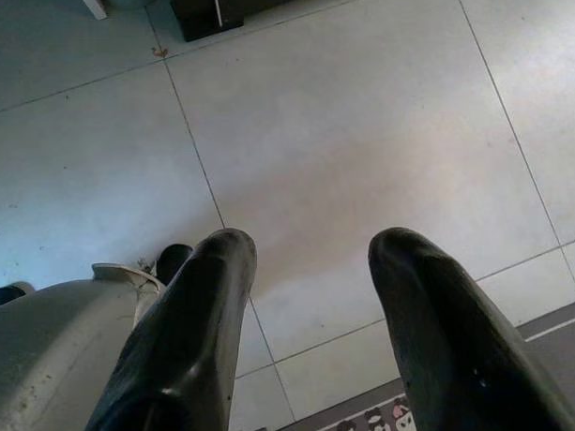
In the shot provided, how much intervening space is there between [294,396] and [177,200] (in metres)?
0.411

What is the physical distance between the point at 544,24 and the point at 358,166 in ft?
1.630

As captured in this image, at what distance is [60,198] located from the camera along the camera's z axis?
0.660 meters

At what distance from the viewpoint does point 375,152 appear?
721mm

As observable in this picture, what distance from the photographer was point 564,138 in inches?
30.17

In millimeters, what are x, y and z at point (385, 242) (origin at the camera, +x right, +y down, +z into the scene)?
(25, 7, 95)

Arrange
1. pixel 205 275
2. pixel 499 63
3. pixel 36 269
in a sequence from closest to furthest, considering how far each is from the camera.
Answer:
pixel 205 275 → pixel 36 269 → pixel 499 63

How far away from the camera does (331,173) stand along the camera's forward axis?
710mm

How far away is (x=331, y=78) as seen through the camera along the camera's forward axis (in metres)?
0.716

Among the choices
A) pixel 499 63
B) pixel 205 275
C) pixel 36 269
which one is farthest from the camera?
pixel 499 63

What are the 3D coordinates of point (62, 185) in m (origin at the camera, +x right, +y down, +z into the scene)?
(-0.392, -0.053, 0.661)

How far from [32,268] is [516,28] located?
102.8 cm

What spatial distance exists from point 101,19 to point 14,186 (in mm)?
337

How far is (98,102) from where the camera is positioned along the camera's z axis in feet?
2.211

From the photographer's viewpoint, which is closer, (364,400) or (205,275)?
(205,275)

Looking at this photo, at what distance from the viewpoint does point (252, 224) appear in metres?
0.692

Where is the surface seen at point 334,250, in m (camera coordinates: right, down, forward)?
(0.087, 0.065, 0.704)

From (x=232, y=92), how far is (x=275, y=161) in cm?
15.0

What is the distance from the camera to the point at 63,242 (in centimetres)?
65.8

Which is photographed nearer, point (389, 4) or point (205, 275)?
point (205, 275)

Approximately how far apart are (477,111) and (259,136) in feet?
1.440

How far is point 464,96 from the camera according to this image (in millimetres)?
749
